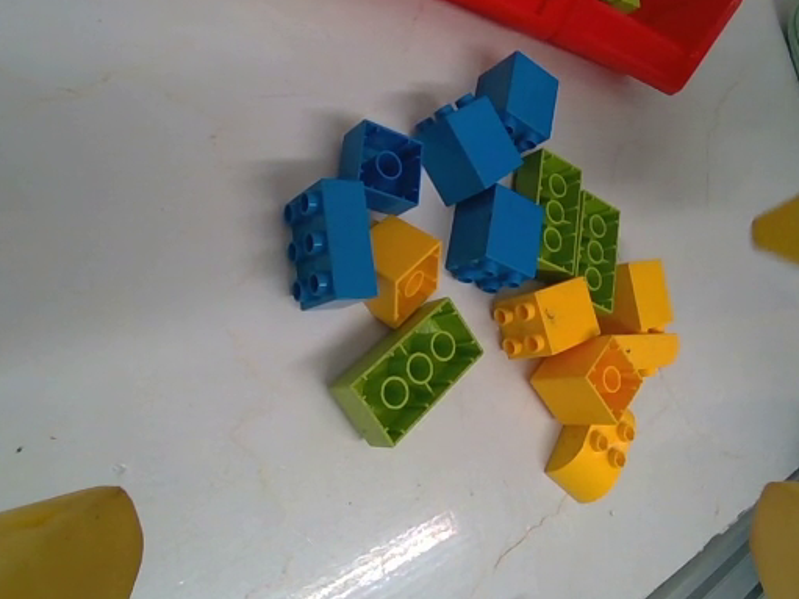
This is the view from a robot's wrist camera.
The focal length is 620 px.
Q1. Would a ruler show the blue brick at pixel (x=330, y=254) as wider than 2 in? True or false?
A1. false

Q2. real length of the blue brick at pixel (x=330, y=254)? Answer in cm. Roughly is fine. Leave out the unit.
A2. 5

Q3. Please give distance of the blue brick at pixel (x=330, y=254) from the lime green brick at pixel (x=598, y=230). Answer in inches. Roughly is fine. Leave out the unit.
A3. 7

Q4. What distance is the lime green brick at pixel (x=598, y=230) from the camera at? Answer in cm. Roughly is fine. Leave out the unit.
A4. 35

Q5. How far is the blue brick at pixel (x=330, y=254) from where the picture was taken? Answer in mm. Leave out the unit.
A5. 234

